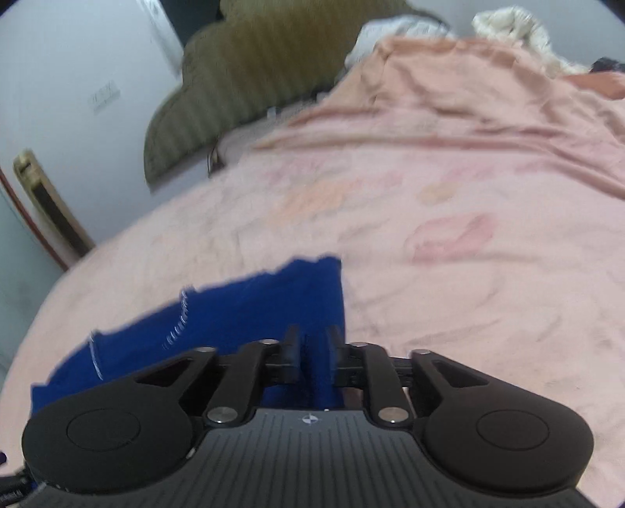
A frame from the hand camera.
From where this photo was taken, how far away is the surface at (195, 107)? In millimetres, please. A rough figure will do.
1149 millimeters.
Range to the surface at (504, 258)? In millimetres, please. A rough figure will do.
171 millimeters.
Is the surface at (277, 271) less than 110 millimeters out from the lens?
No.
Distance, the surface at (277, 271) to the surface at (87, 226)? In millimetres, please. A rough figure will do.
1510 millimeters.
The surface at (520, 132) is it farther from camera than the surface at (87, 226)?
No.
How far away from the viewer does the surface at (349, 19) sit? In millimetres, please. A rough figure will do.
1161 millimeters.
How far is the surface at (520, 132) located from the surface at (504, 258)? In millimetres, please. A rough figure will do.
193 millimeters.
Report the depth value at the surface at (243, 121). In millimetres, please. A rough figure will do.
1268 millimeters.
